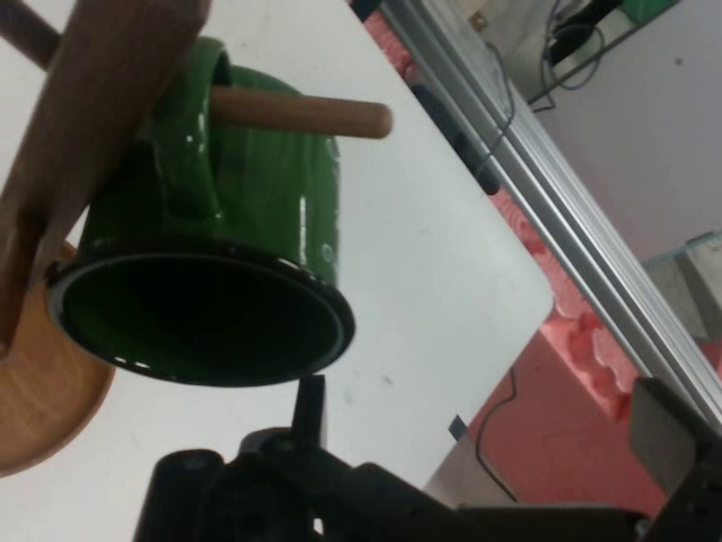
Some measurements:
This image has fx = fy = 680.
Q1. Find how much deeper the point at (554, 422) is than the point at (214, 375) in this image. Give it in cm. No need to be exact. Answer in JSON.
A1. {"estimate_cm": 92}

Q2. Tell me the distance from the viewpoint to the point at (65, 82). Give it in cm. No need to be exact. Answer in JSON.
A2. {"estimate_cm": 16}

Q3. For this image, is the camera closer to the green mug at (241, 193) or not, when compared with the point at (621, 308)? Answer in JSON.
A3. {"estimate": true}

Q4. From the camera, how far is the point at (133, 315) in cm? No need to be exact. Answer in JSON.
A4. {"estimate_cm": 24}

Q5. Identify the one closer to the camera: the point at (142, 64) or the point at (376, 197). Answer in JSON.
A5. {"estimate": "point at (142, 64)"}

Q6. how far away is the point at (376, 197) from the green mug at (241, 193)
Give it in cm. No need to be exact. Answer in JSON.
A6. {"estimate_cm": 40}

